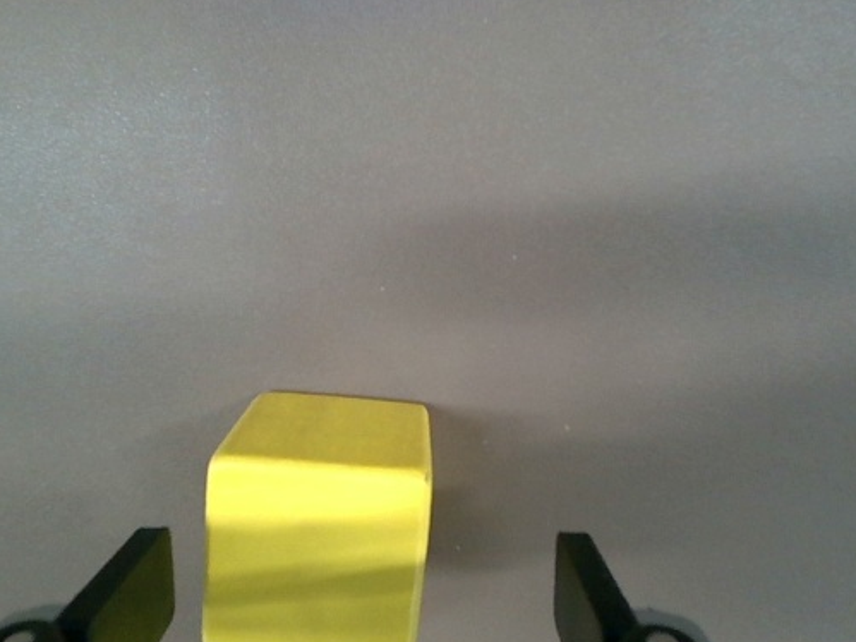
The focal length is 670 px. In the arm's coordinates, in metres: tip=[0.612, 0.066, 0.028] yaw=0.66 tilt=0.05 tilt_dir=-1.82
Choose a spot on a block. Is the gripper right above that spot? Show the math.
Block: pixel (321, 527)
Spot straight below the gripper: (370, 550)
Offset right in the picture ≈ -0.009 m
Offset up in the picture ≈ 0.015 m
Picture right, in the arm's axes = (cos(yaw), sin(yaw)) = (cos(0.66), sin(0.66)) = (0.790, 0.613)
Picture up, in the arm's axes = (-sin(yaw), cos(yaw)) = (-0.613, 0.790)
Move = offset right · picture right + offset up · picture up = -0.009 · (0.790, 0.613) + 0.015 · (-0.613, 0.790) = (-0.016, 0.006) m
New position = tip + move = (0.612, 0.066) + (-0.016, 0.006) = (0.596, 0.072) m
Distance to move = √((-0.016)² + 0.006²) = 0.017 m
Lined up (within 0.02 m)? 0.017 < 0.02, so yes
